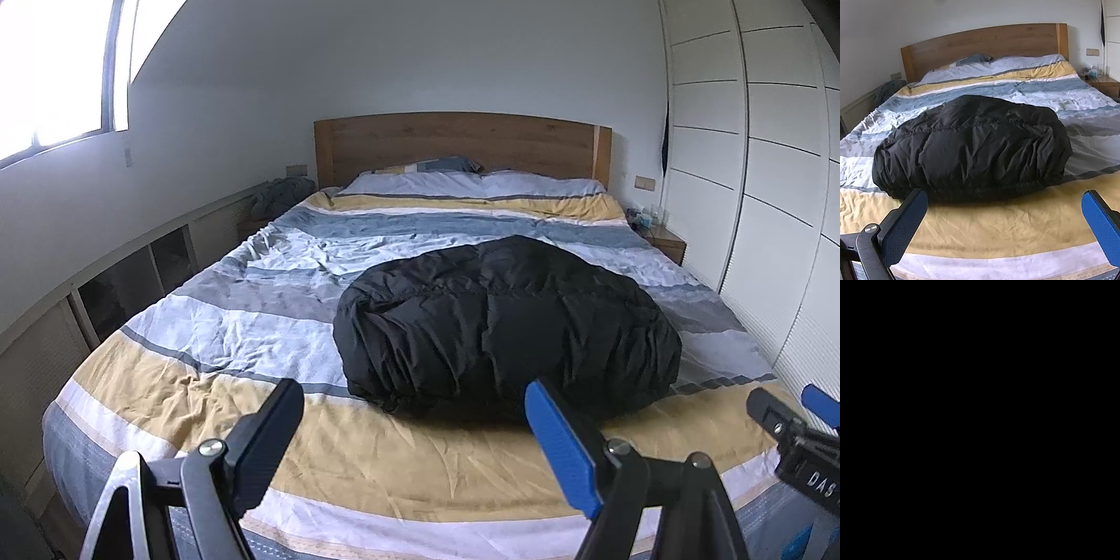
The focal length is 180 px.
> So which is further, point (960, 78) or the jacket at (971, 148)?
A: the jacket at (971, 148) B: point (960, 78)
B: point (960, 78)
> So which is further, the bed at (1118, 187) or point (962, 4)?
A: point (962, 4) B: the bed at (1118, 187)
A: point (962, 4)
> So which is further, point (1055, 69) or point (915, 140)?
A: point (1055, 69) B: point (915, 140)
A: point (1055, 69)
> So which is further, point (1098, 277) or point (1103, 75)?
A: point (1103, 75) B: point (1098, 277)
A: point (1103, 75)
